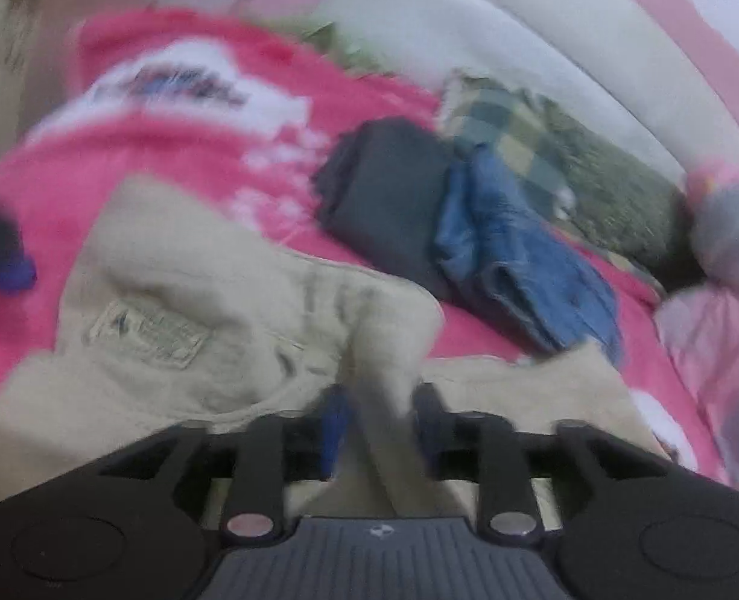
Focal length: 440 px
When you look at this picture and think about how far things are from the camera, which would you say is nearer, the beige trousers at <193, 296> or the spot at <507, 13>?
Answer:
The beige trousers.
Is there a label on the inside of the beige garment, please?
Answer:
Yes, there is.
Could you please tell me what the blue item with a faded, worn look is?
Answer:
It is a folded piece of denim clothing.
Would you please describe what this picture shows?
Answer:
A black two-fingered gripper is held over clothes laid out on a bright, soft surface, with more fabric items in the background.
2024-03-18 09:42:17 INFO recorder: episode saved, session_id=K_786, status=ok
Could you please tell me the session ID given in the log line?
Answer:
K_786
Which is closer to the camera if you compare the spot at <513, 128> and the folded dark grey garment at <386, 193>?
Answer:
The folded dark grey garment.
